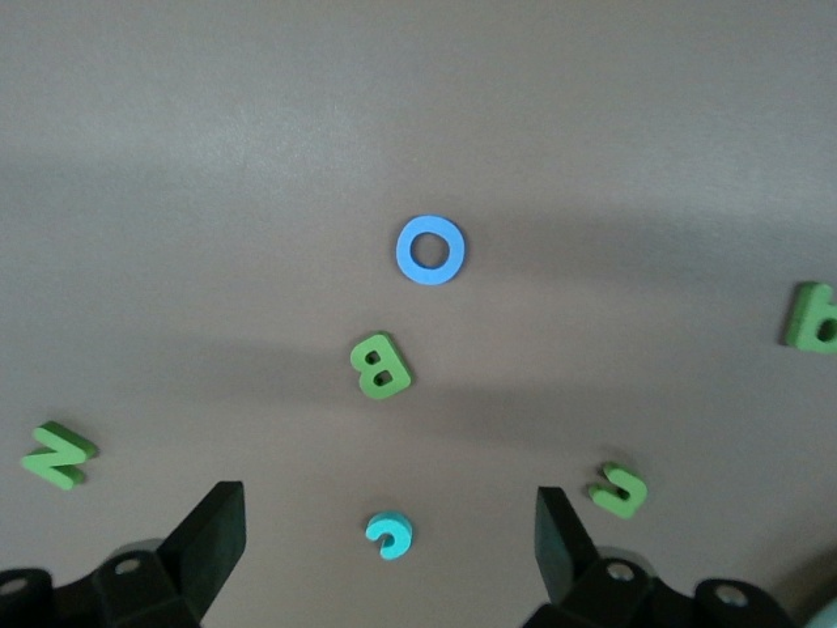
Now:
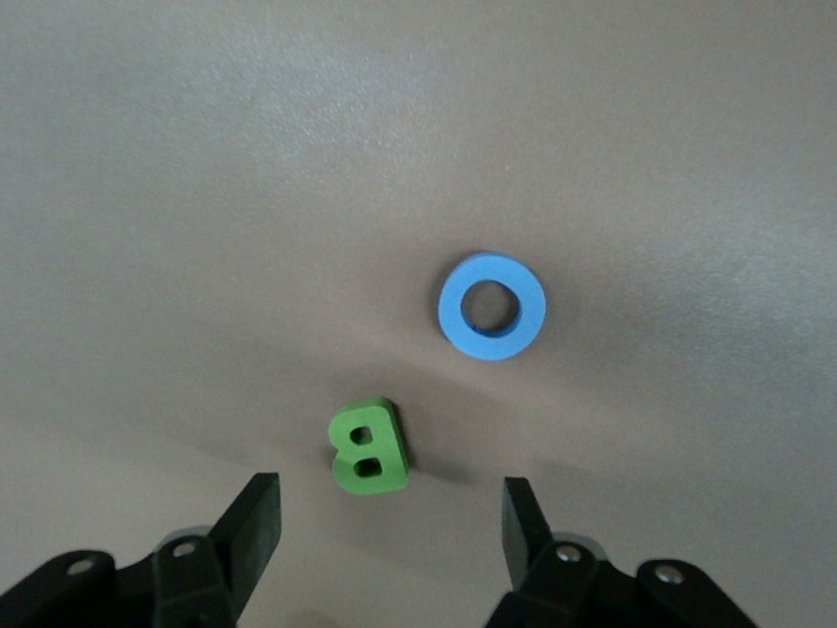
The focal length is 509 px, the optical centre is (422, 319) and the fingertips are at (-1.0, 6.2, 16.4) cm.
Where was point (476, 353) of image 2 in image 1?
[429, 281]
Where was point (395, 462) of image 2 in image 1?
[399, 370]
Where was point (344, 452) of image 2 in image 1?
[364, 372]
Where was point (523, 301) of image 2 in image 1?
[449, 240]
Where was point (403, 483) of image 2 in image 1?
[408, 382]
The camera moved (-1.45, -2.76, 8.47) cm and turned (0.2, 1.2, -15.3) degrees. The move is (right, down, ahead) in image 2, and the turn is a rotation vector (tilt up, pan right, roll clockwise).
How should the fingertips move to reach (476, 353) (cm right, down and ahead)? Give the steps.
Match in image 1: (429, 281)
Lens distortion: small
Without the rotation = (429, 281) rotated by (-0.2, -1.2, 15.3) degrees = (428, 285)
Disparity in y = 285 - 353 = -68 px
Pixels from centre = 285 - 319 = -34 px
Depth = (focal length · move down - pixels from centre · move ahead) / disparity = (509 · (-2.76) - (-34) · 8.47) / (-68) = (-1404.84 - (-287.98)) / (-68) = -1116.86 / (-68) = 16.4 cm
Right of the camera = (x - centre x) · depth / focal length = (476 - 422) · 16.4 / 509 = 1.7 cm
Down from the camera = (y - centre y) · depth / focal length = (353 - 319) · 16.4 / 509 = 1.1 cm
From the fingertips = (right, down, depth) - fingertips = (1.7, 1.1, 16.4) - (-1.0, 6.2, 16.4) = (2.7, -5.1, 0.0) cm
Between the fingers? no
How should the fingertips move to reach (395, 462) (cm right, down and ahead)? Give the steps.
Match in image 1: (399, 370)
Lens distortion: small
Without the rotation = (399, 370) rotated by (-0.2, -1.2, 15.3) degrees = (376, 363)
Disparity in y = 363 - 462 = -99 px
Pixels from centre = 363 - 319 = 44 px
Depth = (focal length · move down - pixels from centre · move ahead) / disparity = (509 · (-2.76) - 44 · 8.47) / (-99) = (-1404.84 - 372.68) / (-99) = -1777.52 / (-99) = 18.0 cm
Right of the camera = (x - centre x) · depth / focal length = (395 - 422) · 18.0 / 509 = -1.0 cm
Down from the camera = (y - centre y) · depth / focal length = (462 - 319) · 18.0 / 509 = 5.1 cm
From the fingertips = (right, down, depth) - fingertips = (-1.0, 5.1, 18.0) - (-1.0, 6.2, 16.4) = (0.0, -1.1, 1.6) cm
Between the fingers? no
